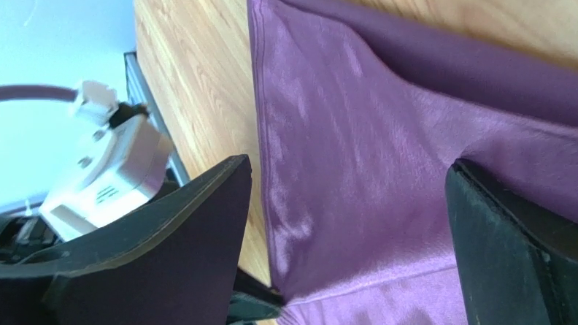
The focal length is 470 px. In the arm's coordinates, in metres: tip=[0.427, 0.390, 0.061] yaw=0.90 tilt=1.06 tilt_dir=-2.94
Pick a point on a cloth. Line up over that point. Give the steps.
Cloth: at (391, 97)
Where the gripper would land: (426, 140)
Offset right in the image ≈ -0.018 m
Offset up in the image ≈ 0.013 m
Image right, in the arm's axes = (cos(yaw), sin(yaw)) = (cos(0.90), sin(0.90)) = (0.622, 0.783)
Image up, in the arm's axes = (-sin(yaw), cos(yaw)) = (-0.783, 0.622)
Move = offset right × image right + offset up × image up = -0.018 × (0.622, 0.783) + 0.013 × (-0.783, 0.622) = (-0.021, -0.006) m
Target = tip + move = (0.427, 0.390) + (-0.021, -0.006) = (0.406, 0.384) m
Distance to move = √((-0.021)² + (-0.006)²) = 0.022 m
Lined up before the move (within 0.02 m)? 0.022 ≥ 0.02, so no
